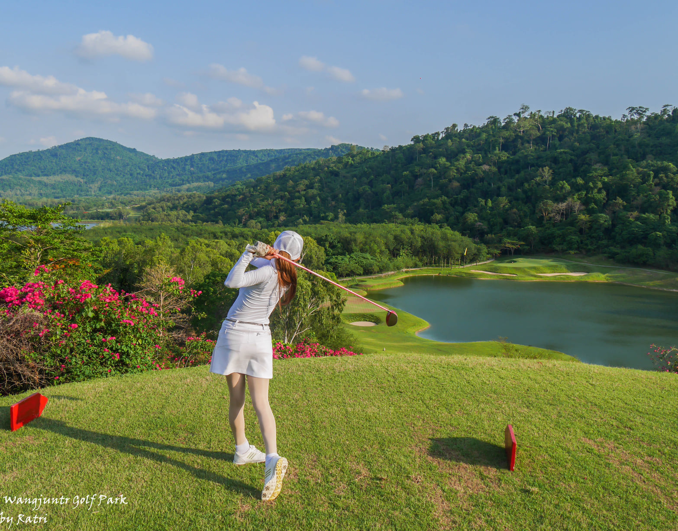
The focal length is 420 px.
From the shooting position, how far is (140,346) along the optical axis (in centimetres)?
734

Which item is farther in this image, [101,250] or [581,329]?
[581,329]

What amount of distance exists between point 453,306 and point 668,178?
6460 cm

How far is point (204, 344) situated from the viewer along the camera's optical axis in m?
9.52

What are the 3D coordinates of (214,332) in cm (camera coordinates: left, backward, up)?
(663, -2228, -357)

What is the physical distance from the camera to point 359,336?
28594 mm

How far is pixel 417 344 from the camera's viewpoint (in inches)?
992

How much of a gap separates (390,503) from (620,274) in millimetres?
71322

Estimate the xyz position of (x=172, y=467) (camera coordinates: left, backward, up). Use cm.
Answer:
(158, -398, -193)

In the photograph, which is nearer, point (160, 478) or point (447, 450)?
point (160, 478)

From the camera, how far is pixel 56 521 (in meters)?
3.20

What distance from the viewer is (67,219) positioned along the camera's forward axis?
20.5 metres

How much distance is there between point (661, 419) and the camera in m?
5.34

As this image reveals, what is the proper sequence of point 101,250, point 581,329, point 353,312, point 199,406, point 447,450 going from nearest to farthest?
1. point 447,450
2. point 199,406
3. point 101,250
4. point 581,329
5. point 353,312

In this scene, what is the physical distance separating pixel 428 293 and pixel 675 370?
4067 cm

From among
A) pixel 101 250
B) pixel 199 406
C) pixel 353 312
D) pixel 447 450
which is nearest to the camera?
pixel 447 450

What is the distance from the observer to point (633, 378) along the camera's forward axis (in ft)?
23.2

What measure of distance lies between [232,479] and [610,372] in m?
6.83

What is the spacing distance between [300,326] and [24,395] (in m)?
19.0

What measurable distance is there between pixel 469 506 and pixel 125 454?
10.8 feet

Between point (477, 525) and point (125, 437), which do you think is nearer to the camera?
point (477, 525)

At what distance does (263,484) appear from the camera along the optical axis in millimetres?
3779

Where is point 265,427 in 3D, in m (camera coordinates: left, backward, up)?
(0.67, -3.79, -1.47)
